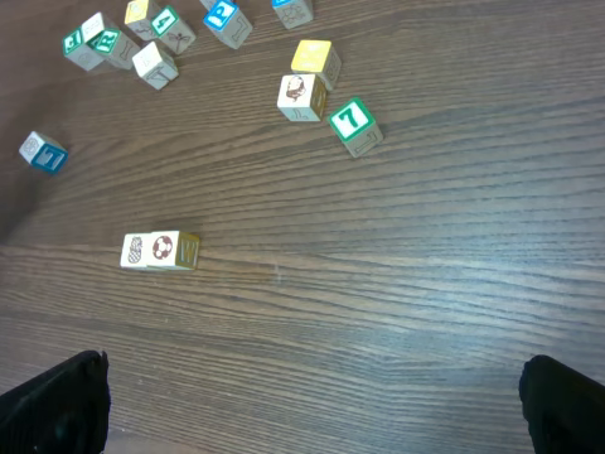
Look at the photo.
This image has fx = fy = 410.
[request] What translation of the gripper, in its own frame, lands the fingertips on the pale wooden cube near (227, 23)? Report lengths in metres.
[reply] Measured from the fingertips in gripper coordinates, the pale wooden cube near (227, 23) lies 0.098 metres to the left, 0.085 metres up and 0.364 metres forward.
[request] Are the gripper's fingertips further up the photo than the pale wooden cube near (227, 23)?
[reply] No.
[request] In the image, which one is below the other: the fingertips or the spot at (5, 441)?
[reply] The spot at (5, 441) appears below the fingertips in the image.
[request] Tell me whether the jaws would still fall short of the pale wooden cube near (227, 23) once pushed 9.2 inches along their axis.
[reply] Yes.
